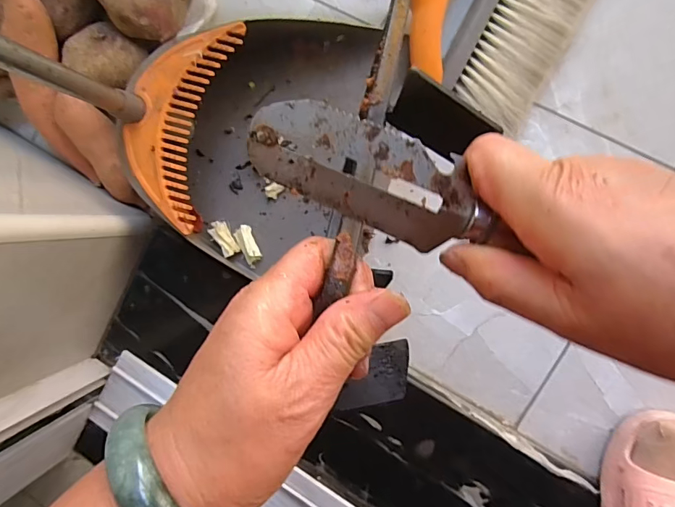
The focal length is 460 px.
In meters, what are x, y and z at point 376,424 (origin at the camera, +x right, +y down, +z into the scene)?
(0.037, 0.164, 0.454)

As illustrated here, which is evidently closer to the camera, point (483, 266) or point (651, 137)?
point (483, 266)

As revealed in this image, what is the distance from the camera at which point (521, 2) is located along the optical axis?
402mm

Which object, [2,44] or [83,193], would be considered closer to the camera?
[2,44]

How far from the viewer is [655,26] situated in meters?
0.414

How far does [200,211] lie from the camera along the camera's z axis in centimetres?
46.4

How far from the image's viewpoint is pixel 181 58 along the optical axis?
1.239 ft

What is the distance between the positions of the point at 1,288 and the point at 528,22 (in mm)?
473

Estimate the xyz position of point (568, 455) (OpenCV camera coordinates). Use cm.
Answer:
(21.3, 18.7, 45.2)

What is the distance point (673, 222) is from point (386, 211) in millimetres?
90

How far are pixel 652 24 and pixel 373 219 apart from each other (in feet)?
1.300

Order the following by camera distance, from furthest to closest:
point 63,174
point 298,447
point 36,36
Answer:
point 63,174 > point 36,36 > point 298,447

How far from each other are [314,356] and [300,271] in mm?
33

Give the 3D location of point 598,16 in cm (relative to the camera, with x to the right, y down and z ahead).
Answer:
(23.5, -21.5, 41.9)

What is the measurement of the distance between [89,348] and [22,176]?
0.630 feet

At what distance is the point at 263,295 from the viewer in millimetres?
167

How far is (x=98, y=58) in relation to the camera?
1.356ft

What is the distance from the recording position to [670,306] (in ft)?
0.439

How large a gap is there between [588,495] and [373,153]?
41.7 centimetres

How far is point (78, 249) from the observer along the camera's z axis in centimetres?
36.5

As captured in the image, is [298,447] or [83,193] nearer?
[298,447]

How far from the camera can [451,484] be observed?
447 mm

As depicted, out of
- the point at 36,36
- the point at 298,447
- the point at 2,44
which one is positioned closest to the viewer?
the point at 298,447
